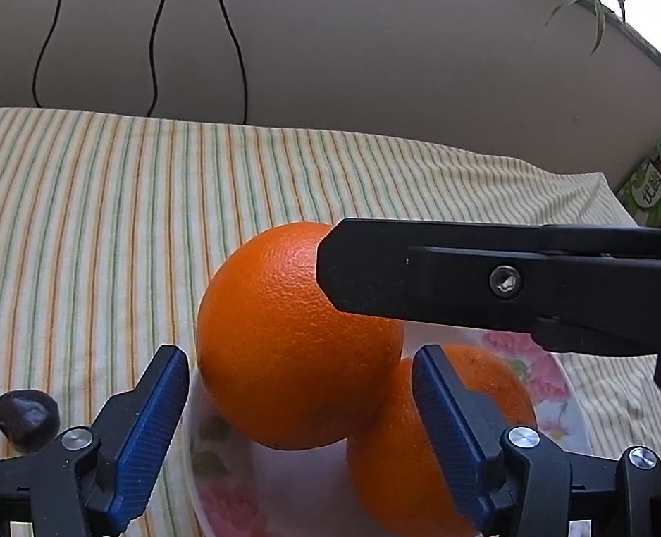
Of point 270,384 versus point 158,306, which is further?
point 158,306

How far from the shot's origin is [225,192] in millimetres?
239

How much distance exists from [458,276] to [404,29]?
1.378 ft

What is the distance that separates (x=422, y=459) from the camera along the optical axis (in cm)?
11.9

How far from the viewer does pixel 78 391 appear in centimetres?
14.7

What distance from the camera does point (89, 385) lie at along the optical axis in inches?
5.89

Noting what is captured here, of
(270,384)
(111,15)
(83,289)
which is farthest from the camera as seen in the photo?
(111,15)

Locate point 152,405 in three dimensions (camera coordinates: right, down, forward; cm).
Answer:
(-3.8, 3.0, 8.4)

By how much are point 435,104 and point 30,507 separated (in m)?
0.53

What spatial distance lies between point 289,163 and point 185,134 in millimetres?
70

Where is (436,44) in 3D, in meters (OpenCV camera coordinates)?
(0.122, -0.245, 0.423)

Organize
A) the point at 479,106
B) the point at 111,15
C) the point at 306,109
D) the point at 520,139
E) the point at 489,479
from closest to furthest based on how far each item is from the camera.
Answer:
the point at 489,479 < the point at 111,15 < the point at 306,109 < the point at 479,106 < the point at 520,139

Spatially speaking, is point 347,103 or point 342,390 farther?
point 347,103

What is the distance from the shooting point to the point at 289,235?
0.394ft

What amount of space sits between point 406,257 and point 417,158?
266mm

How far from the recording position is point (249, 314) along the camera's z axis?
106 millimetres

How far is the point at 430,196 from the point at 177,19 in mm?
275

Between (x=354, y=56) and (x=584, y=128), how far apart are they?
0.42m

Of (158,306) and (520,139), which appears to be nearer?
(158,306)

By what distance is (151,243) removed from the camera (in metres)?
0.20

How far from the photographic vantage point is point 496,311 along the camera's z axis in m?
0.07

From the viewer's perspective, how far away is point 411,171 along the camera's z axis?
12.30 inches

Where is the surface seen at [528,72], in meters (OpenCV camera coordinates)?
(0.261, -0.247, 0.477)
